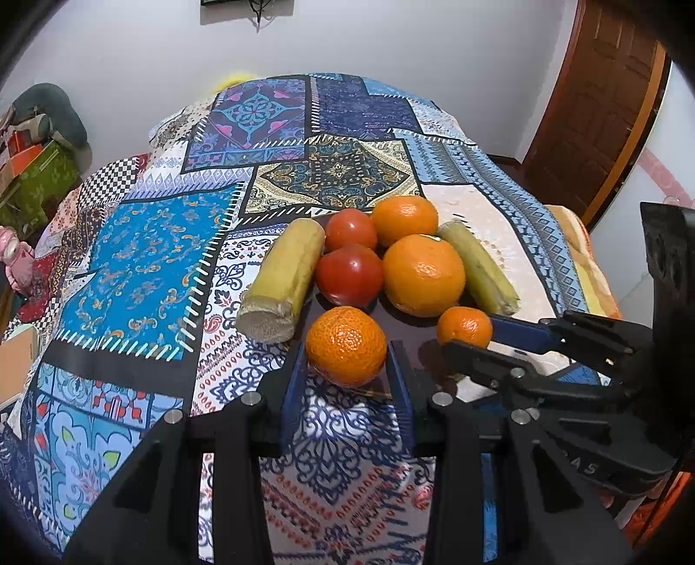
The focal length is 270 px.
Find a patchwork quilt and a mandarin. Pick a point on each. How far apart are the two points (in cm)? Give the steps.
Patchwork quilt: pixel (143, 261), depth ≈ 21.6 cm
Mandarin: pixel (346, 346), depth ≈ 10.7 cm
Difference in the image plane ≈ 21.5 cm
Depth difference = 21.6 − 10.7 = 10.9 cm
Straight-line distance = √(difference in the image plane² + depth difference²) = √(21.5² + 10.9²) = 24.1 cm
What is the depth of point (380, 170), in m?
0.36
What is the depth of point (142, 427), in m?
0.12
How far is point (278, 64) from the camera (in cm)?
91.3
